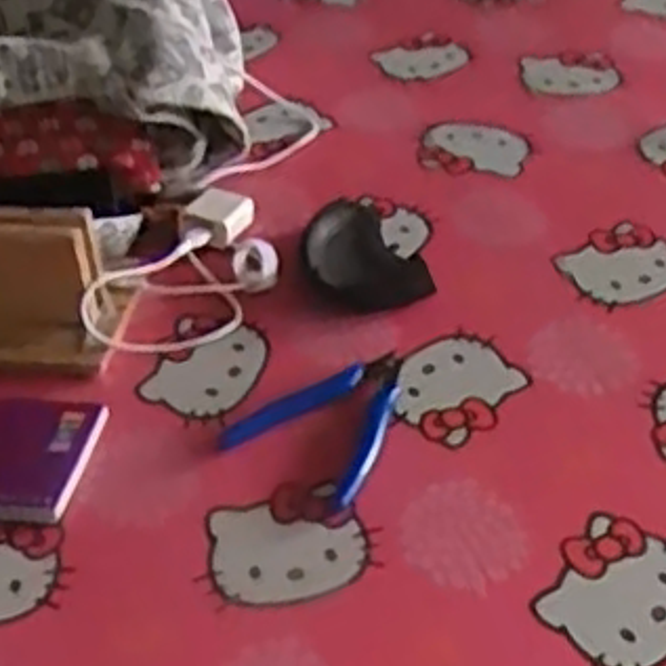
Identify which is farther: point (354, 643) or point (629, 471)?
point (629, 471)

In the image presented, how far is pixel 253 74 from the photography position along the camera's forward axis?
0.969m

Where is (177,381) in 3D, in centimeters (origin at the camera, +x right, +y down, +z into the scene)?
(-9.1, 2.8, 71.7)

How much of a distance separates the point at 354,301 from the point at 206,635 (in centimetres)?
24.7

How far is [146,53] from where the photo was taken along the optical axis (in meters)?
0.827

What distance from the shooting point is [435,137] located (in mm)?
896

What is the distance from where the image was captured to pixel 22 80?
826mm

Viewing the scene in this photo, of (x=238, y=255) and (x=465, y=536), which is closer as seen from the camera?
(x=465, y=536)

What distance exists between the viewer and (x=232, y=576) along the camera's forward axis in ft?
1.979

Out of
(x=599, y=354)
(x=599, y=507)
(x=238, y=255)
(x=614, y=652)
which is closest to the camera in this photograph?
(x=614, y=652)

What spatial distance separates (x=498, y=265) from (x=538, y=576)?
245 millimetres

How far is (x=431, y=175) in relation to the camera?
87.1 cm

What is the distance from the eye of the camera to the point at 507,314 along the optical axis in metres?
0.735

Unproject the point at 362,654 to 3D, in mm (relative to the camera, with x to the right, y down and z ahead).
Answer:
(14, 146, 562)

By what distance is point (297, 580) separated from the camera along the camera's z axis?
601 millimetres

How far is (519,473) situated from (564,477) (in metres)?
0.023

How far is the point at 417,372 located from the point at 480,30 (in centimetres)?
43.7

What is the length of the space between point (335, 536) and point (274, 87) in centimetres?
46.5

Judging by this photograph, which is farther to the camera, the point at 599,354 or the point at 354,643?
the point at 599,354

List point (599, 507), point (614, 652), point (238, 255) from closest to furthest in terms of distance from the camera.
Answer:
1. point (614, 652)
2. point (599, 507)
3. point (238, 255)

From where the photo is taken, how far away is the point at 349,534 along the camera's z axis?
2.040 ft

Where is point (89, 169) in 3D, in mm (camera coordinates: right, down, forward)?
(-168, -113, 833)

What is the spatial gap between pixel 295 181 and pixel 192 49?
0.391ft
